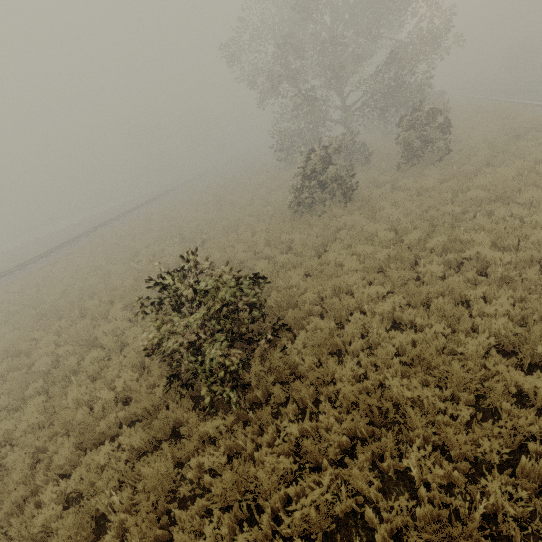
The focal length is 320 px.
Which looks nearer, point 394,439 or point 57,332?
point 394,439

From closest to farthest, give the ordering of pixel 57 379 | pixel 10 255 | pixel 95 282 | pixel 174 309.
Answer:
pixel 174 309 < pixel 57 379 < pixel 95 282 < pixel 10 255

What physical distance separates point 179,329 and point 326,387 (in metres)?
2.98

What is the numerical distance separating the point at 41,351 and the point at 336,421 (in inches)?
403

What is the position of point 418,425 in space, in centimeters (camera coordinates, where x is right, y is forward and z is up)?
(223, 477, -234)

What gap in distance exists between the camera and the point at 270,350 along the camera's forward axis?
7239 mm

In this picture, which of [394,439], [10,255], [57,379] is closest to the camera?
[394,439]

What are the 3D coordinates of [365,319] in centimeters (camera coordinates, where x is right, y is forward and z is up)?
(223, 751, -116)

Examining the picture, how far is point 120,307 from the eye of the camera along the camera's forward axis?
40.3ft

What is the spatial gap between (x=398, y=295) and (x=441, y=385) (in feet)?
9.78

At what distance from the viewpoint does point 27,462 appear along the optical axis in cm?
614

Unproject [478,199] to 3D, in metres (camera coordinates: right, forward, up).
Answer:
(7.31, 11.37, 2.50)

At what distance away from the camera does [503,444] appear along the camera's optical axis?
437cm

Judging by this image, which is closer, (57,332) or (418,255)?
(418,255)

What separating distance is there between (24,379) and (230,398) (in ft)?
25.3

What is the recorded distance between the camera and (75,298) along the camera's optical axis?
15461 millimetres

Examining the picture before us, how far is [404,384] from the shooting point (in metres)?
5.30

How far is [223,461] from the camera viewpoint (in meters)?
5.07

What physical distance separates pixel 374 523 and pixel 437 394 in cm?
206

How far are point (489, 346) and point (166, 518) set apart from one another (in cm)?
590

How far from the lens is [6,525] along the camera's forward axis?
5.37 meters

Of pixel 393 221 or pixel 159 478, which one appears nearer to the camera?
pixel 159 478
